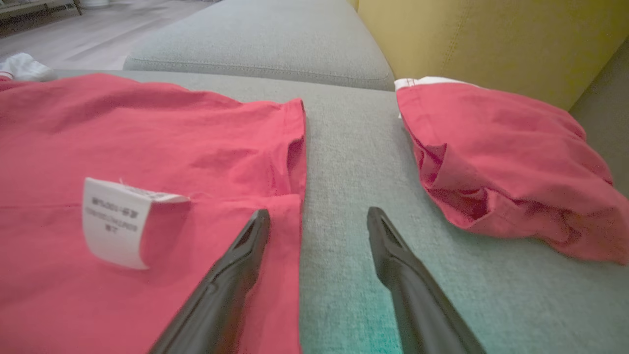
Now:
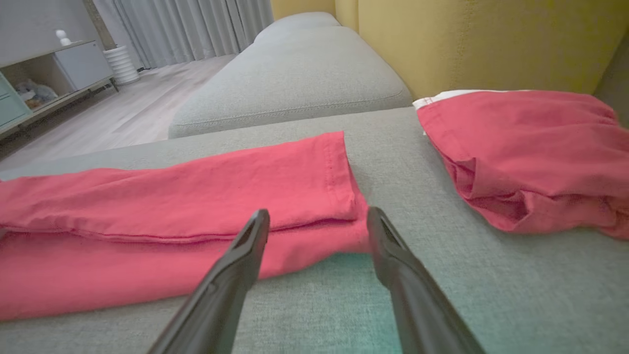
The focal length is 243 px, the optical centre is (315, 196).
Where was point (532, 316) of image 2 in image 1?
[471, 321]
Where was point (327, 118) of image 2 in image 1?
[302, 82]
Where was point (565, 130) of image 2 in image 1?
[539, 136]
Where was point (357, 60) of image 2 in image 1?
[349, 35]
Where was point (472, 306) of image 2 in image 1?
hidden
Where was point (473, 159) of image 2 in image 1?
[444, 145]
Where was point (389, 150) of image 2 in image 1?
[360, 127]
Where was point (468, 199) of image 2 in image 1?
[429, 189]
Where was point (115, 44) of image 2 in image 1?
out of view
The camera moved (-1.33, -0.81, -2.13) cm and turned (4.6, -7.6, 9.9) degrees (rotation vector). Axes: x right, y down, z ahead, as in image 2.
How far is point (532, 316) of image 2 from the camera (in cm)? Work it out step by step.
Match in image 1: (471, 321)
Lens distortion: too large to triangulate
Depth by eye ≈ 11.3 cm
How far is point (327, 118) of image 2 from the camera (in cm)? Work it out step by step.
Match in image 1: (302, 82)
Lens distortion: small
Without the rotation = (302, 82) rotated by (-4.6, 7.6, -9.9) degrees = (317, 106)
Parallax in y = 106 - 118 = -12 px
Pixels from centre = 106 - 196 = -90 px
Depth = (focal length · move down - pixels from centre · move ahead) / parallax = (243 · (-0.81) - (-90) · (-2.13)) / (-12) = (-196.83 - 191.7) / (-12) = -388.53 / (-12) = 32.4 cm
